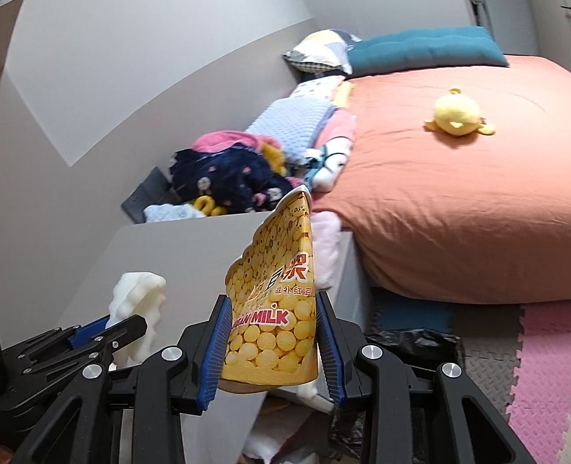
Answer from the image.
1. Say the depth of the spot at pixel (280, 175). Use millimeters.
704 millimeters
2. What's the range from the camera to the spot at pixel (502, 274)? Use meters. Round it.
0.63 meters
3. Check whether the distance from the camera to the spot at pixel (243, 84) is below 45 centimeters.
Nope
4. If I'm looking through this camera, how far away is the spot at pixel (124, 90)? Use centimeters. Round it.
63 centimeters
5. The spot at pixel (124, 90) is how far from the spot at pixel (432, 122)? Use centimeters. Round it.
105 centimeters
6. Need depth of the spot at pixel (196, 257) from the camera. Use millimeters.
399 millimeters
